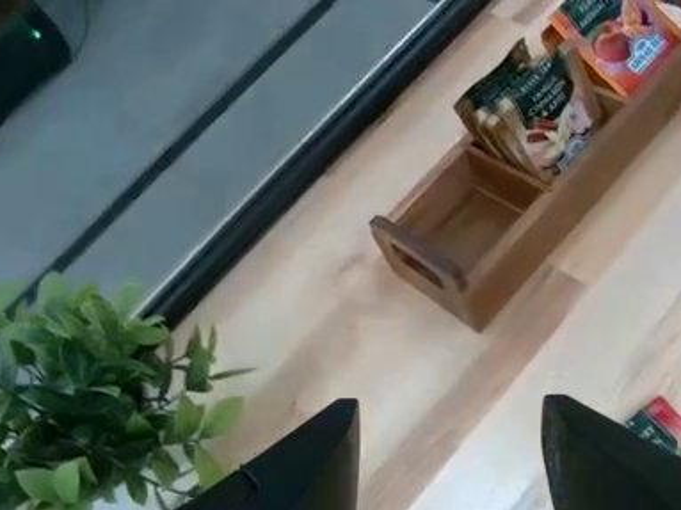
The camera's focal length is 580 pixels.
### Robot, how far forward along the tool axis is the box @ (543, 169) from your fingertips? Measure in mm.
About 261 millimetres, forward only.

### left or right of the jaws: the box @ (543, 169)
From what I can see, right.

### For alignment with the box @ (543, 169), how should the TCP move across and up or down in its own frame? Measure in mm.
It's 74 millimetres to the right and 25 millimetres up in the gripper's frame.

